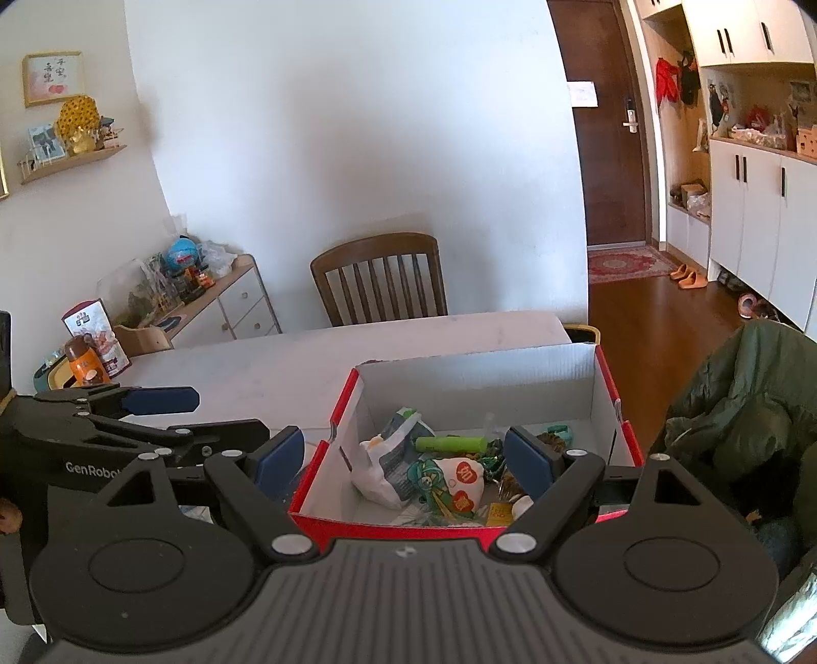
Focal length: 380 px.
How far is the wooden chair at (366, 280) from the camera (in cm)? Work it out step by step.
Real span: about 43.4 cm
Edge pixels: (316, 286), (441, 272)
Apparent span = sqrt((441 - 316)^2 + (286 - 272)^2) = 126 px
Depth = focal length * real span / apparent span = 380 * 43.4 / 126 = 130.9 cm
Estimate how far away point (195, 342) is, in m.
1.049
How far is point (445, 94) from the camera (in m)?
1.054
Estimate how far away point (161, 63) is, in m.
1.005
